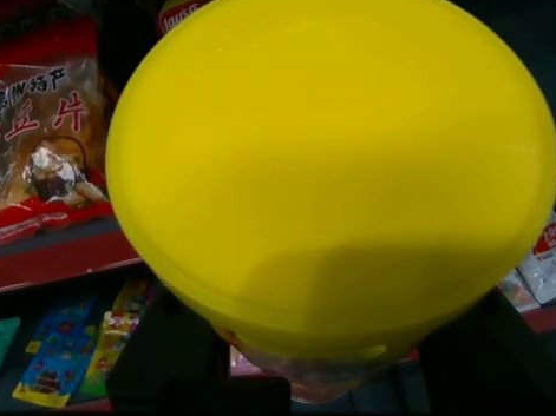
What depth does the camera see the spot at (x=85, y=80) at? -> approximately 47.5 centimeters
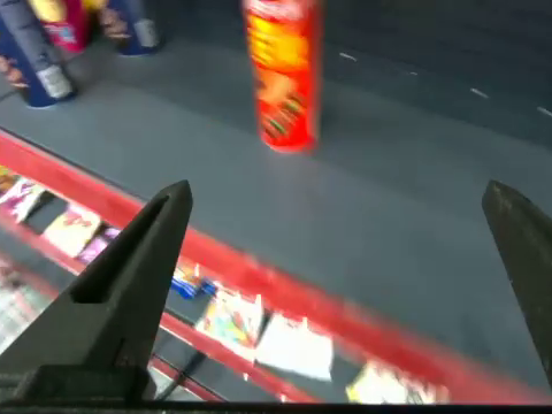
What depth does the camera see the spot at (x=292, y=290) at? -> approximately 32.8 centimeters
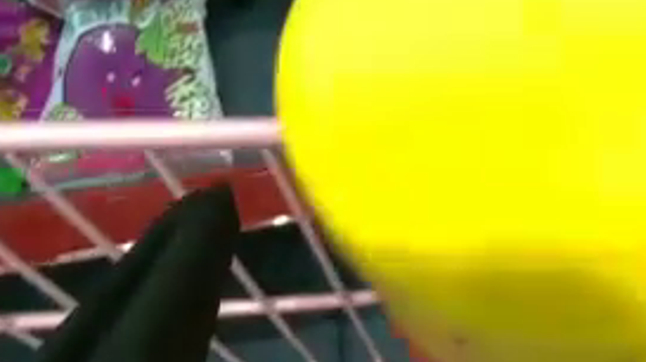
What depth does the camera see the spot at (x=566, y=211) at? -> approximately 7.3 centimeters
